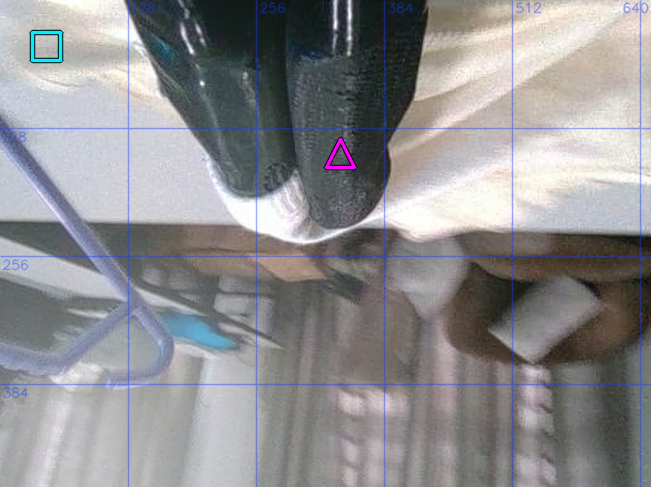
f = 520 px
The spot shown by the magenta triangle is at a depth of seven centimetres.
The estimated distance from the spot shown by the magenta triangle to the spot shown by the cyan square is thirty-six centimetres.
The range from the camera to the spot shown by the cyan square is thirty-five centimetres.
